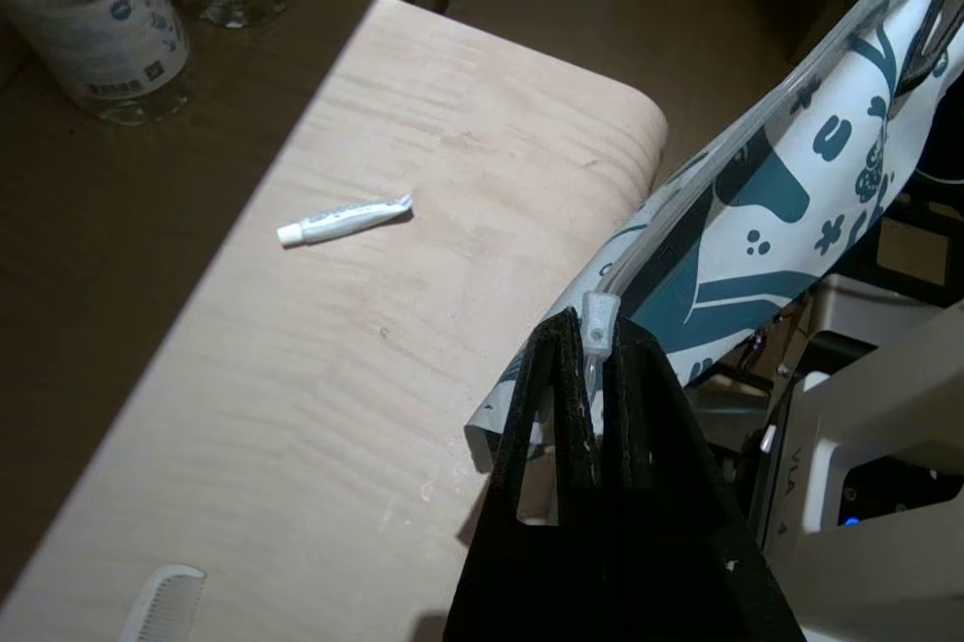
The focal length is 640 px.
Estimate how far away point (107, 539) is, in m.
0.278
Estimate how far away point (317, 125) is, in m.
0.365
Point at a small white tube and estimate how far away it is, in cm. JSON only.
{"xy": [337, 222], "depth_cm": 33.4}
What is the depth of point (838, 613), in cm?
32.9
